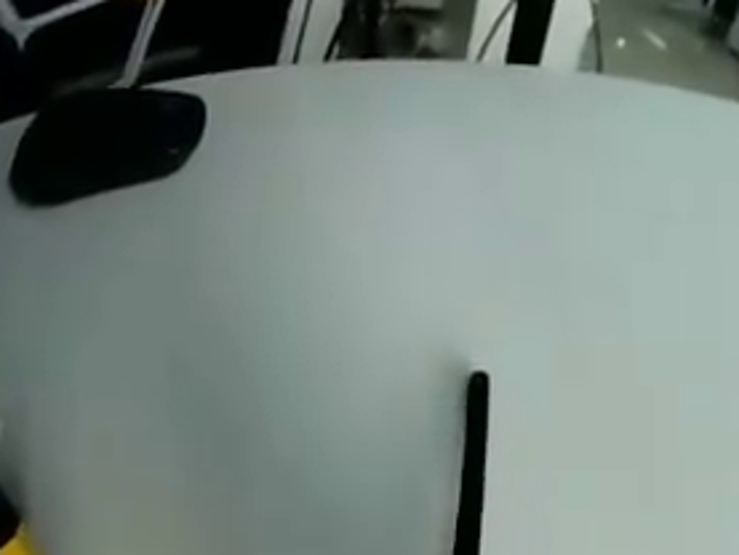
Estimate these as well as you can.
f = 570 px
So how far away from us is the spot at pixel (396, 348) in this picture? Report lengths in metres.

0.178 m

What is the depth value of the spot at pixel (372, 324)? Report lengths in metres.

0.185 m

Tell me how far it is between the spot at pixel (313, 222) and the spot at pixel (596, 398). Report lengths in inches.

4.9 in

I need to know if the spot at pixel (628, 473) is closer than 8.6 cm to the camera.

No

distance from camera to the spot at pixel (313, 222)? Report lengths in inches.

8.7 in

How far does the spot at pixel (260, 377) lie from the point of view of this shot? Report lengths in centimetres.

16.8 cm

